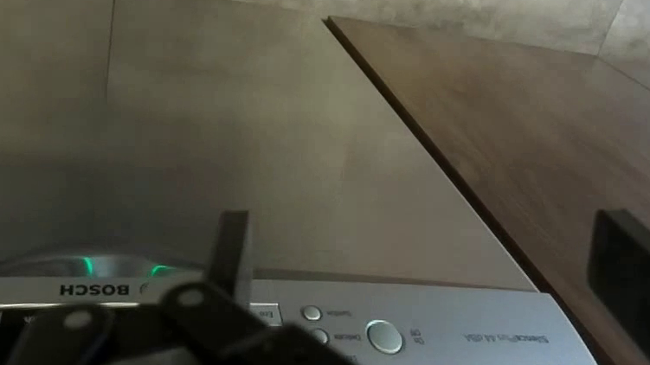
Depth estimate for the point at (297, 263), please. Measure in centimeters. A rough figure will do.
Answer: Somewhere near 41 centimeters.
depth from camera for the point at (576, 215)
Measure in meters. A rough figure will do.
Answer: 0.57 meters from the camera.
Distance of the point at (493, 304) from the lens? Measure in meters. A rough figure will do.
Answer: It's 0.42 meters away.
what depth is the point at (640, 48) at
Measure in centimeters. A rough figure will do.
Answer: The point at (640, 48) sits about 125 centimeters away.
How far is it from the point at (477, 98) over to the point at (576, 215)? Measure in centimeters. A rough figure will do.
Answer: Roughly 25 centimeters in a straight line.
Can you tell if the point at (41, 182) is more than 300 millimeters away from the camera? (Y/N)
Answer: Y
